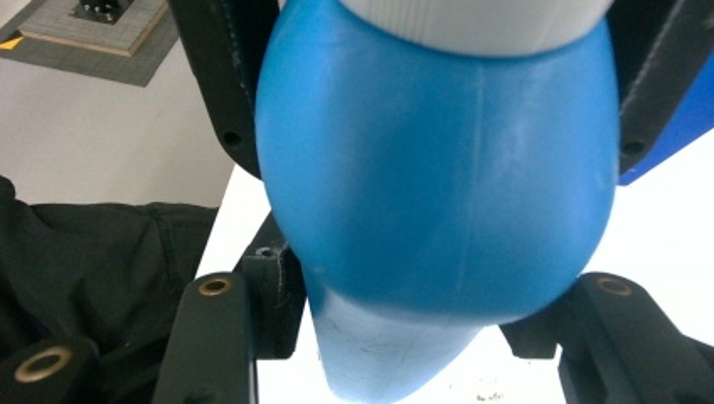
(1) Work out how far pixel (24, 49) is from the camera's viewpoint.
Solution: 1.309m
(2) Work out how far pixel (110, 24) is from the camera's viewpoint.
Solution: 1.380m
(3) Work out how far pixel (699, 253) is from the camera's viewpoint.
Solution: 0.336m
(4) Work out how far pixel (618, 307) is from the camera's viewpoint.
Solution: 0.064m
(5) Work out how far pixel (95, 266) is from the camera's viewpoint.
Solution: 0.369m
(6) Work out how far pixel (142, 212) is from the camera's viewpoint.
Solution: 0.425m
